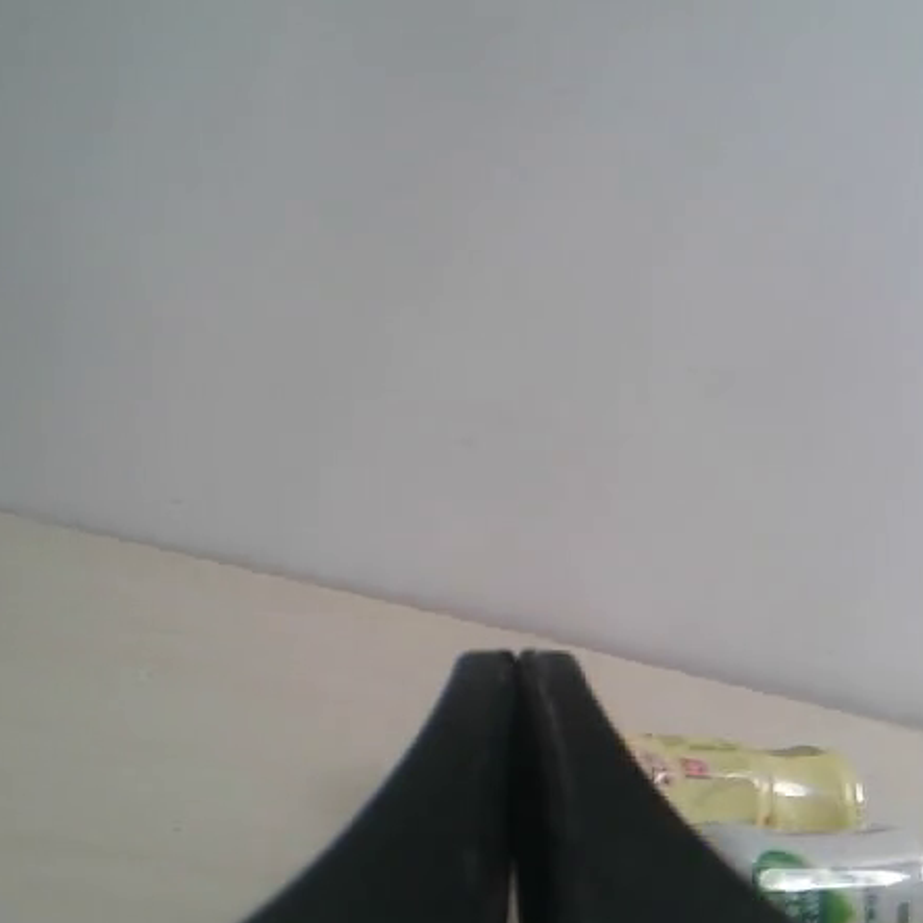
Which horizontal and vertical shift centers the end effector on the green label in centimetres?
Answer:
13.7 to the right, 28.5 down
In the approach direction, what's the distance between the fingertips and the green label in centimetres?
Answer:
26.4
